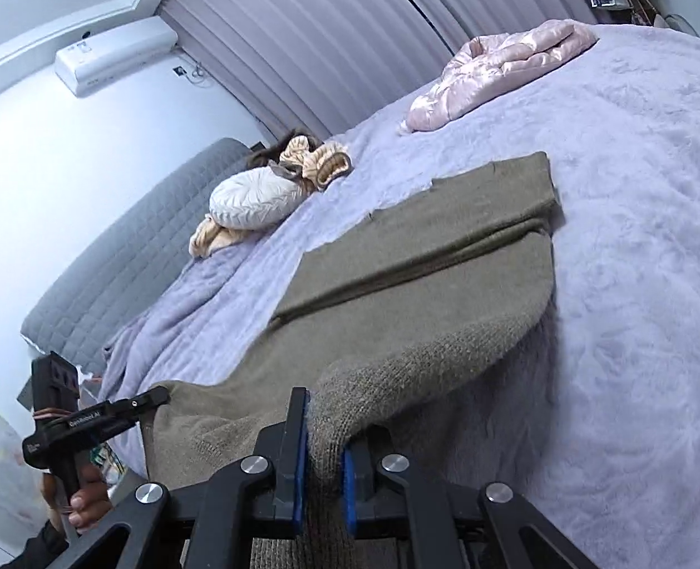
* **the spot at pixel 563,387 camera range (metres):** 0.161
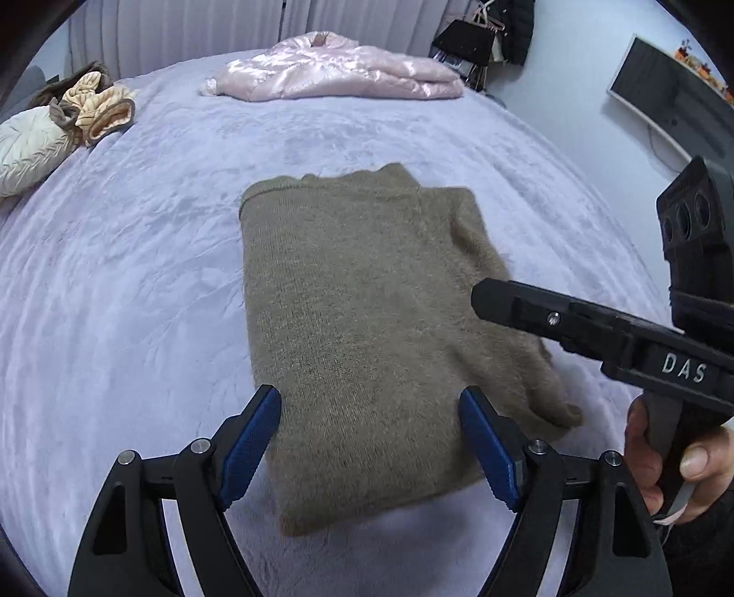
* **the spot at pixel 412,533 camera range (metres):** 0.124
